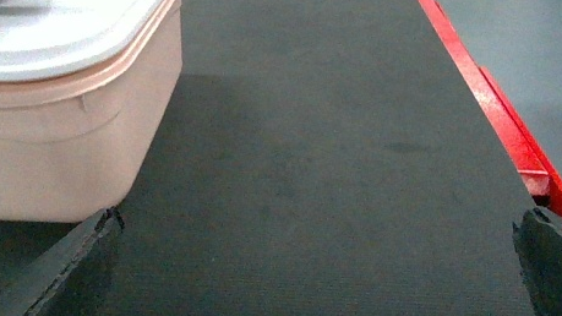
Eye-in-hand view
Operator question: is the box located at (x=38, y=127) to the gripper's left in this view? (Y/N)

Y.

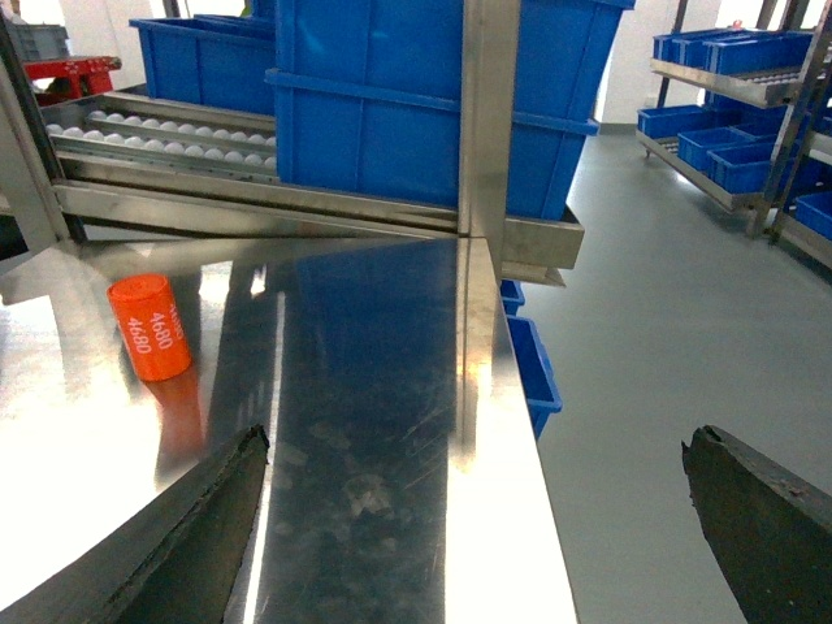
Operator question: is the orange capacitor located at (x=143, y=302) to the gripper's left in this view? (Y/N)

Y.

